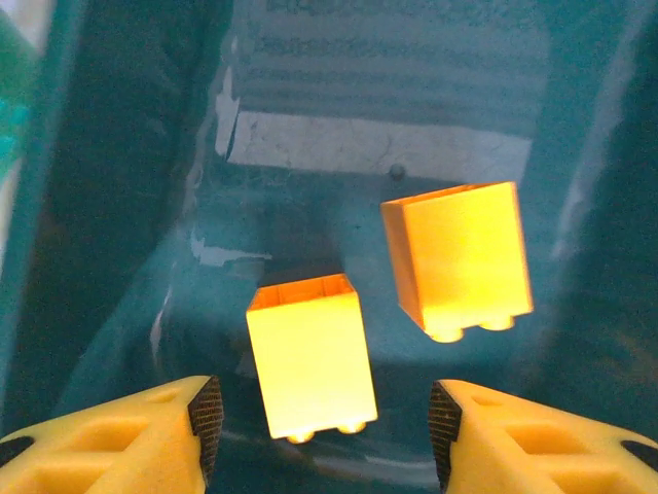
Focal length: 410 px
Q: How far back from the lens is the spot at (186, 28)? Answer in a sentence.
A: It's about 111 mm away.
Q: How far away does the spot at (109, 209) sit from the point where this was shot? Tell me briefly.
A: Maybe 98 mm.
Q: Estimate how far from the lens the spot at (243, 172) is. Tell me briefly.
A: Looks like 139 mm.
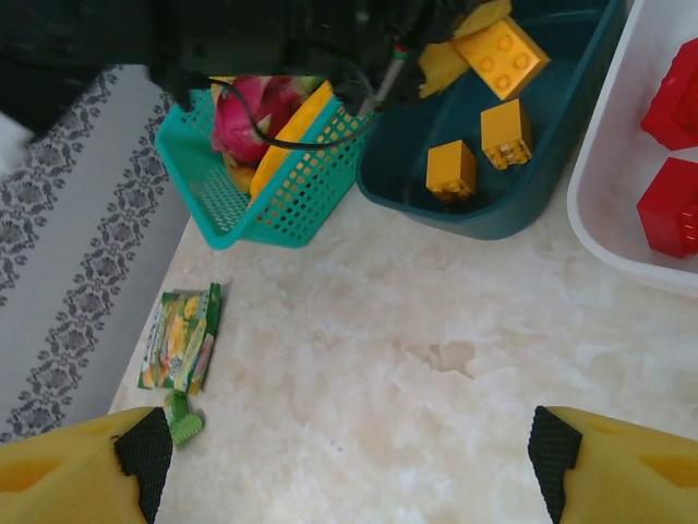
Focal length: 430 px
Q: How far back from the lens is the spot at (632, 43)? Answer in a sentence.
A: It's about 268 mm away.
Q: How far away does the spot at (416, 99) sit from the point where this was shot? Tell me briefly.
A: Maybe 275 mm.
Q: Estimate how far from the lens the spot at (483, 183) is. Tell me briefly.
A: Looks like 372 mm.
